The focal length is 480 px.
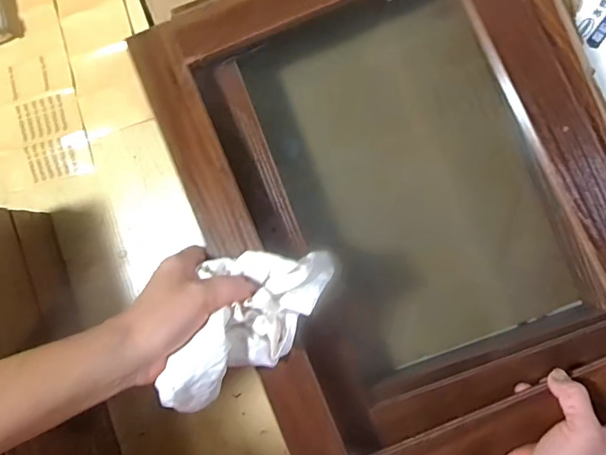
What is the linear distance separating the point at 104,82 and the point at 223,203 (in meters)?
0.253

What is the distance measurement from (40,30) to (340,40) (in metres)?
0.353

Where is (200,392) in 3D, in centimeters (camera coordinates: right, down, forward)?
(-7.9, 12.7, 36.5)

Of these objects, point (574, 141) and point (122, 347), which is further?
point (574, 141)

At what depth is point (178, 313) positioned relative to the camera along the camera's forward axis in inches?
13.52

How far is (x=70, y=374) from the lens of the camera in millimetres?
309

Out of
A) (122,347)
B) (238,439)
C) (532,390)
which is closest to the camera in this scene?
(122,347)

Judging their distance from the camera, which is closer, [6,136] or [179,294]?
[179,294]

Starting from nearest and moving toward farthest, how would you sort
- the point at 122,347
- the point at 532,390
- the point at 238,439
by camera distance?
the point at 122,347, the point at 532,390, the point at 238,439

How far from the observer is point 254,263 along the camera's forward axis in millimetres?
391

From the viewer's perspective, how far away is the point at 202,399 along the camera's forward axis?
374 mm

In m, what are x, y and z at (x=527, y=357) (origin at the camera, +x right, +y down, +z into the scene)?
(0.213, 0.123, 0.450)

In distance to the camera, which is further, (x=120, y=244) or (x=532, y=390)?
(x=120, y=244)

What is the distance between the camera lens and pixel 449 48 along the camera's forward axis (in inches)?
20.26

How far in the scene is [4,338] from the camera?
16.78 inches

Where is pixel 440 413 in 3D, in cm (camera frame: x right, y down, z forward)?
(12.9, 17.5, 44.9)

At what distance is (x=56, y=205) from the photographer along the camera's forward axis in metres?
0.558

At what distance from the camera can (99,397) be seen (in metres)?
0.329

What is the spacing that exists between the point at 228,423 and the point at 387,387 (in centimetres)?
19.0

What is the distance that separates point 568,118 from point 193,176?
1.110 feet

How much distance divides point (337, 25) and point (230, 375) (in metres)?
0.403

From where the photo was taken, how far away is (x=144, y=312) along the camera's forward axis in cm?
34.4

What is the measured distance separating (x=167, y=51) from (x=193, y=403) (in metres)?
0.309
